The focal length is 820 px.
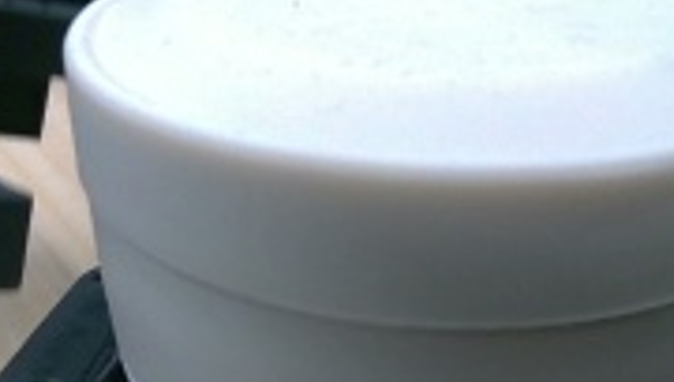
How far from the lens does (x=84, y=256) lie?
1.009 feet

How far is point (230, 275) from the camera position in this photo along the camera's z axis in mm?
52

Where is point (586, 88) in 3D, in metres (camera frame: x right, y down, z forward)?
(0.017, -0.007, 0.057)

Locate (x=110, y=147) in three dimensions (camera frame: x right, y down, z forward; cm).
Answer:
(-1.5, -0.3, 5.4)

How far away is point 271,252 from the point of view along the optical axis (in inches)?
1.98

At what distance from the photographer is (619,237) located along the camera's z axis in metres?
0.050

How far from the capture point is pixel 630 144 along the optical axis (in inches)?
1.96

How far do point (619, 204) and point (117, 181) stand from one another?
1.27 inches

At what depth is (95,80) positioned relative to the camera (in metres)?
0.055

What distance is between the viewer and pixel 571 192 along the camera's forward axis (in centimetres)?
4.8

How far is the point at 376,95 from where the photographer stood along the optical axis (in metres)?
0.055

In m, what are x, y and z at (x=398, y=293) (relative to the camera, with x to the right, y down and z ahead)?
(0.004, 0.006, 0.050)

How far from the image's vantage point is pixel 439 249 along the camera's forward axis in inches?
1.91
